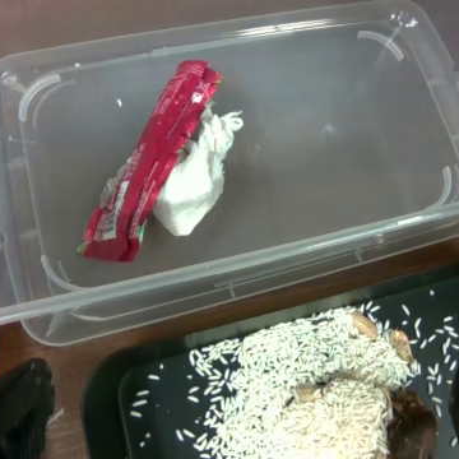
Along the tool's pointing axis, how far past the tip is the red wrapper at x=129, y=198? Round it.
The red wrapper is 5 inches ahead.

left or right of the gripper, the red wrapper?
Left for the red wrapper.

